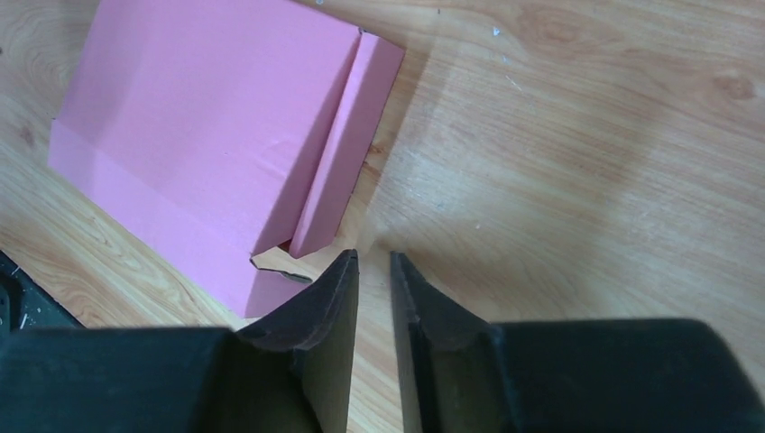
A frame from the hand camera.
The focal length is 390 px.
### Lateral offset direction of the pink paper box at pixel (216, 122) relative to the TCP: left or right? Tell me briefly.
Left.

### After a 1 cm push forward along its pointing axis, is the end effector still shy of the pink paper box at pixel (216, 122)?
yes

